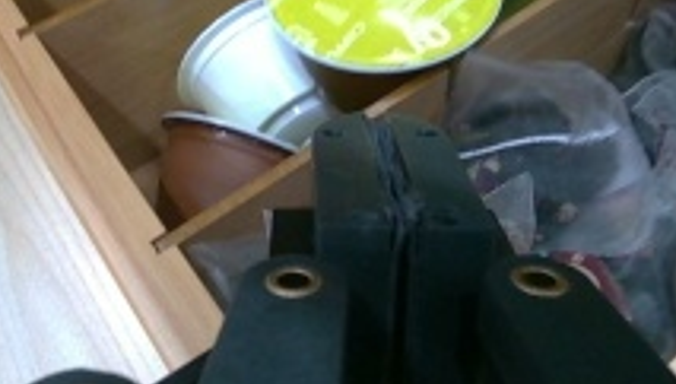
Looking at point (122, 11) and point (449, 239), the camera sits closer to point (449, 239).
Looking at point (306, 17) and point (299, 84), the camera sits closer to point (306, 17).
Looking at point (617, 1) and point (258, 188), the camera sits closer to point (258, 188).
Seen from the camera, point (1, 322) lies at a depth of 0.201 meters.
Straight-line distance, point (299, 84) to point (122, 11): 0.048 meters.
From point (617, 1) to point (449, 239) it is 0.128 meters.
